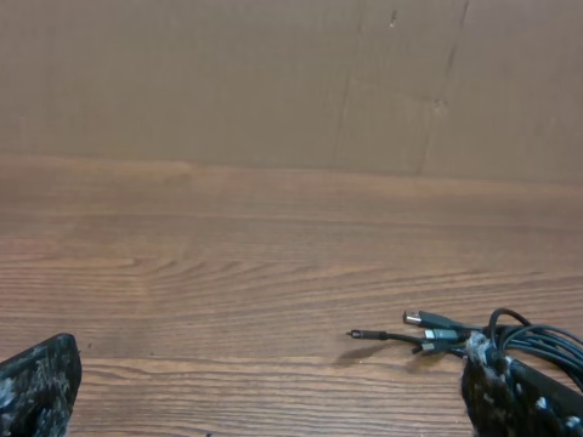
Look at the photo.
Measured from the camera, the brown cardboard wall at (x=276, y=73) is 54 centimetres away.
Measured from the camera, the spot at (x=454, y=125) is 61 centimetres away.
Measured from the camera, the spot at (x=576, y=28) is 57 centimetres away.
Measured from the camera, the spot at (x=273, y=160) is 60 centimetres away.
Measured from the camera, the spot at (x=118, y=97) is 53 centimetres away.
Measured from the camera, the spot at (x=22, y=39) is 48 centimetres away.
